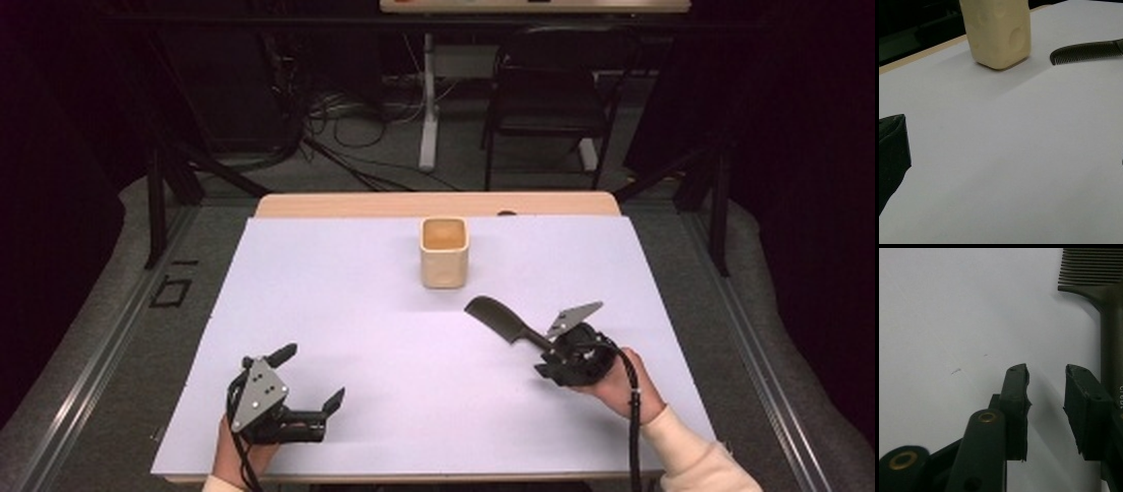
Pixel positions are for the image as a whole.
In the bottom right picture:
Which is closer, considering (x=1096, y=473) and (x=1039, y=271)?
(x=1096, y=473)

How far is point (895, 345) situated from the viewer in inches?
5.55

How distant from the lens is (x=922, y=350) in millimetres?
138

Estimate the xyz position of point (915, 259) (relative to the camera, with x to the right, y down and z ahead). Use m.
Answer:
(-0.056, -0.074, 0.154)

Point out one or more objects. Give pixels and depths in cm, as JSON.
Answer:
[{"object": "comb", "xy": [1117, 345], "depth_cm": 11.0}]

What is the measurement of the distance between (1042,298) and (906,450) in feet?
0.37

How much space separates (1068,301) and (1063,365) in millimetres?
42

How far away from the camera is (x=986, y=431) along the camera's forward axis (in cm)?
6.3

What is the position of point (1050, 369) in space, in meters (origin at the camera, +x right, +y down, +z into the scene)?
(0.029, 0.000, 0.126)

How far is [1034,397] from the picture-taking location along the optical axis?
0.406 ft

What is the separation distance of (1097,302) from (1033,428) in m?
0.08

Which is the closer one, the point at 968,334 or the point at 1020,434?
the point at 1020,434

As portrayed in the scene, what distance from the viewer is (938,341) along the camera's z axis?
0.454 ft

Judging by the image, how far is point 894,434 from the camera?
128 mm

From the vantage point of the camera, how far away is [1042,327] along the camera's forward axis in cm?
13.3

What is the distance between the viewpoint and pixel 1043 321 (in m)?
0.13

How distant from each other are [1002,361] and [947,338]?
3.6 cm

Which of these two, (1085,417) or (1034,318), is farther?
(1034,318)
